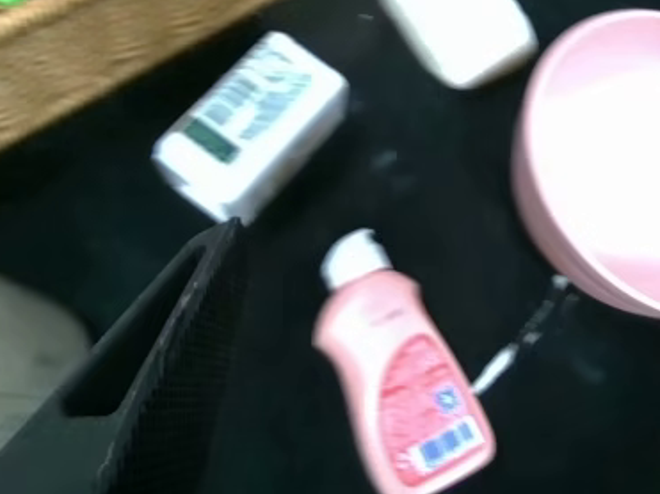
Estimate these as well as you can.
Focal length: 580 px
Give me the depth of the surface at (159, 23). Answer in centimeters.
27.9 centimeters
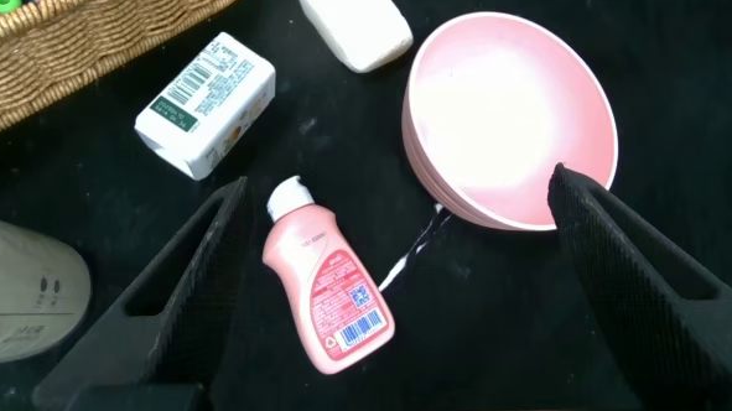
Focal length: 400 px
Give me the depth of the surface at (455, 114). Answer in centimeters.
30.3 centimeters
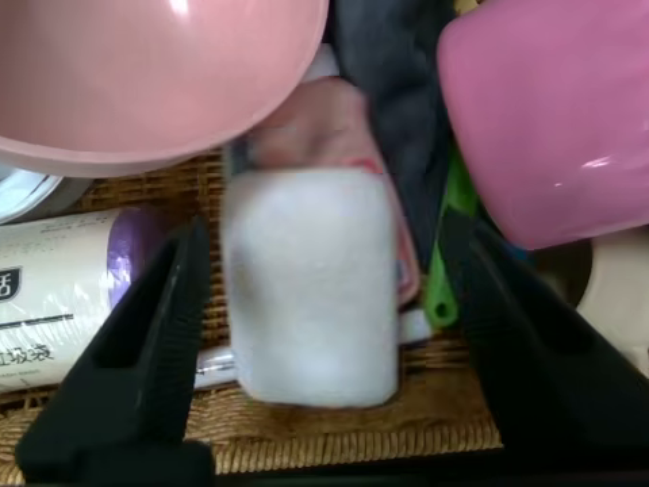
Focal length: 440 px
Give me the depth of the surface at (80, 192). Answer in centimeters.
18.8 centimeters
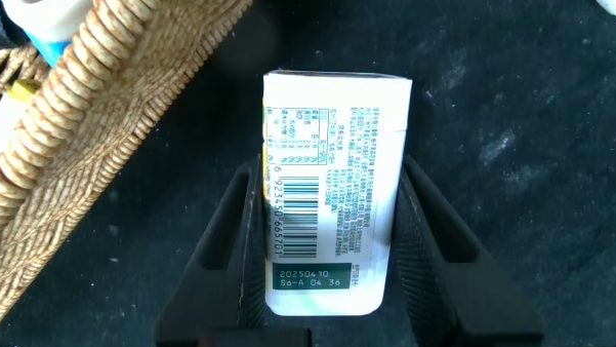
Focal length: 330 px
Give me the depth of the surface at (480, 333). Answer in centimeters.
6.2 centimeters
